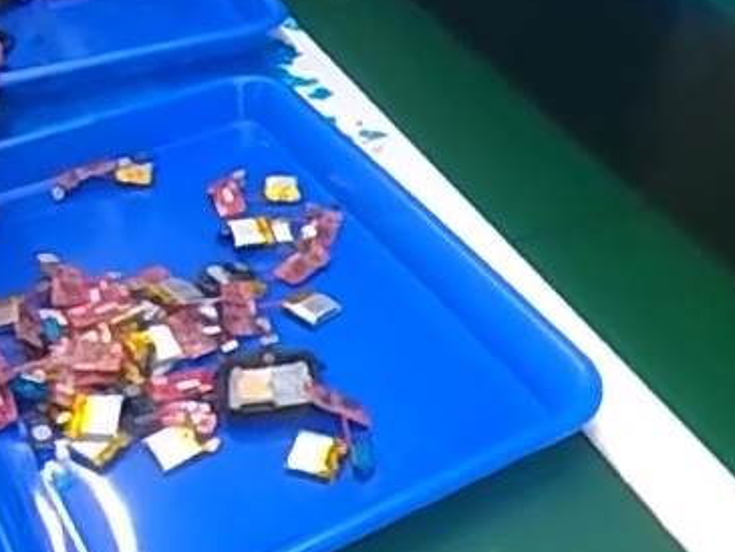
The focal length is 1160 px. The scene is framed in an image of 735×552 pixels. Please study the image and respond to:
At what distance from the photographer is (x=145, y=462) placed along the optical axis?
0.489m

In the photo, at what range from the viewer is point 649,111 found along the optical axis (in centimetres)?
130.5

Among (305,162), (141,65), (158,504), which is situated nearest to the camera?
(158,504)

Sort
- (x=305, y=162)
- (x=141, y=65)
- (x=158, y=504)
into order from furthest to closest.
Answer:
(x=141, y=65), (x=305, y=162), (x=158, y=504)

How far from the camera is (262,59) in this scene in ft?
2.467

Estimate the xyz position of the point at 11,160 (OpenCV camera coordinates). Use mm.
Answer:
(-192, -63, 636)

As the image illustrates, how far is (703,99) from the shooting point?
1.247 metres

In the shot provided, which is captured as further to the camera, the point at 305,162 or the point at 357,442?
the point at 305,162

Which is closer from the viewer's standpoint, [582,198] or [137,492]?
[137,492]

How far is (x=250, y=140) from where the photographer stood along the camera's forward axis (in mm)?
681

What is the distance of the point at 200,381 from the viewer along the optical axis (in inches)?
20.35

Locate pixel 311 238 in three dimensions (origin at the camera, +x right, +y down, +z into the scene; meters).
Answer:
(-0.028, -0.019, 0.593)

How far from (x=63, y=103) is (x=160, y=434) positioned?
0.299 m

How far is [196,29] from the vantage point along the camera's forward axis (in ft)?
2.396

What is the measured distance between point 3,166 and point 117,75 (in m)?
0.114

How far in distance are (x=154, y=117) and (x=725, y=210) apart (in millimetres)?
852

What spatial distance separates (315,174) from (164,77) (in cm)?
14.7

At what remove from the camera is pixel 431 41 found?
91.6 centimetres

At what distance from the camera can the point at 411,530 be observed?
0.440m

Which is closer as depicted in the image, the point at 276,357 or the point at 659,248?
the point at 276,357

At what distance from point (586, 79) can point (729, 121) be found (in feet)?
0.636

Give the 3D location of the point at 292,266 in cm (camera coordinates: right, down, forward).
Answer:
(-3.7, -0.5, 58.1)

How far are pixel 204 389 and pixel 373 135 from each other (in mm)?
230
